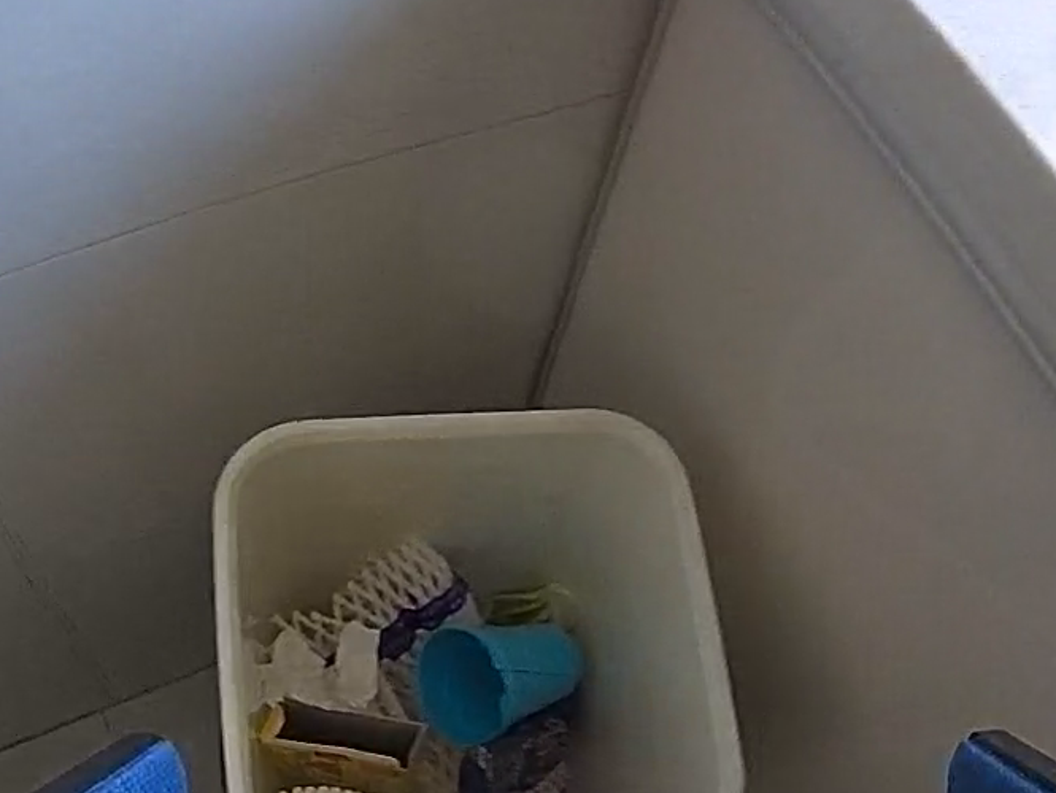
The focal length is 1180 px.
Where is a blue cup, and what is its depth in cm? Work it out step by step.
Pixel: (483, 682)
Opposite edges: (418, 686), (577, 683)
Span in the image = √((577 − 418)² + (686 − 683)²) = 159 px
True span ≈ 7.9 cm
Distance from the camera = focal length × true span / span in the image = 1180 × 7.9 / 159 = 58.6 cm
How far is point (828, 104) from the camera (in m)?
0.378
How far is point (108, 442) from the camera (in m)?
0.511
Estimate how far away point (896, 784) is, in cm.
47.4
